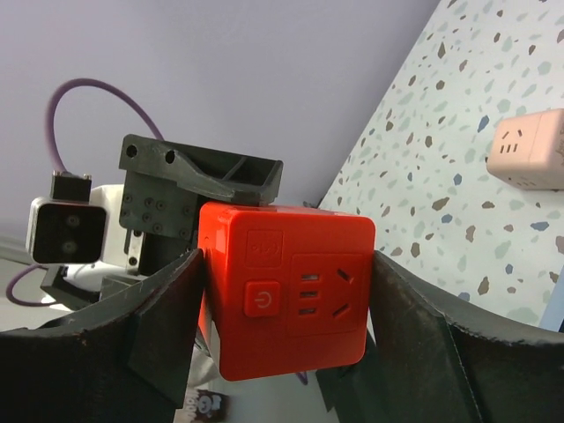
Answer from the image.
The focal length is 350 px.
### For the spot at (181, 197) and the spot at (138, 131), whose distance to the camera is larger?
The spot at (138, 131)

### Tell me how far into the scene the spot at (401, 349) sits, measured from the camera. (Unit: m)
Around 0.104 m

### So how far away from us is the spot at (366, 404) in this picture in m?
Around 0.437 m

### what depth is the spot at (195, 397) at
(Unit: m)
Around 0.756 m

### Based on this photo, what's the distance between the spot at (366, 404) and the spot at (138, 131) in m?
Around 0.594 m

